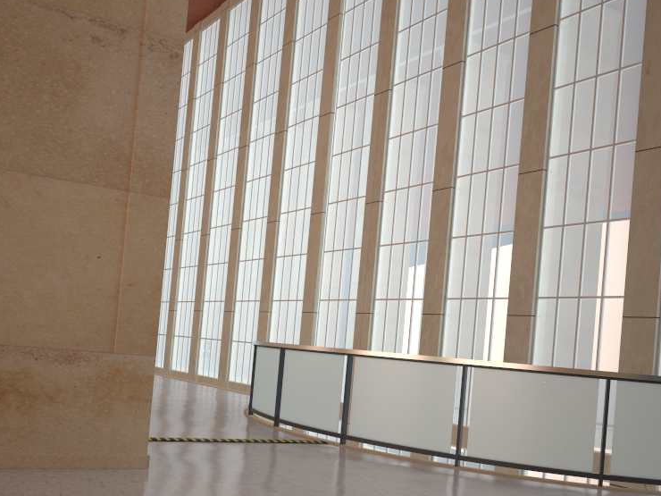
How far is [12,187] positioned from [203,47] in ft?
105

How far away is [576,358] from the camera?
1780 centimetres

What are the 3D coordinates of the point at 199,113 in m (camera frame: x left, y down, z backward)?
(6.39, -6.49, -39.08)

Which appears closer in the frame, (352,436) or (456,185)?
(352,436)

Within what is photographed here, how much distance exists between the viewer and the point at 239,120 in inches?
1378

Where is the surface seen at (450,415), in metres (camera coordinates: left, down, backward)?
(-1.97, 2.74, -12.86)

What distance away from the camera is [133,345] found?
9947 mm

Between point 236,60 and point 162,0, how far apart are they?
2625 centimetres

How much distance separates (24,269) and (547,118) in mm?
13893

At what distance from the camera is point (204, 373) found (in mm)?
34763

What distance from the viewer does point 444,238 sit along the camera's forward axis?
72.3ft

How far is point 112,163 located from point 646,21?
41.4ft

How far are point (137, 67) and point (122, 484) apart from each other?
5224 millimetres

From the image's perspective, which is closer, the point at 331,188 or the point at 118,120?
the point at 118,120

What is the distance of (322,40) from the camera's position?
29.7 meters

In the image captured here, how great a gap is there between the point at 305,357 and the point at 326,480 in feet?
17.4

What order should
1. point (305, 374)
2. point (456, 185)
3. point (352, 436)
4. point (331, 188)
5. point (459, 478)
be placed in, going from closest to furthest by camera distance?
point (459, 478) < point (352, 436) < point (305, 374) < point (456, 185) < point (331, 188)

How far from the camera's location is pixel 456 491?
10377mm

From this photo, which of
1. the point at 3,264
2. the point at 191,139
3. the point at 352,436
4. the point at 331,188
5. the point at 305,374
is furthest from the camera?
the point at 191,139

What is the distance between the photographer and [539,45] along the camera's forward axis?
66.1 ft

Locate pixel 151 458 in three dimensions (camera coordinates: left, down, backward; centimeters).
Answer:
(251, 293, -1077)

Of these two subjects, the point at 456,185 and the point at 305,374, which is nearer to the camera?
the point at 305,374

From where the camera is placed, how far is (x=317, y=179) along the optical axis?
28332 millimetres
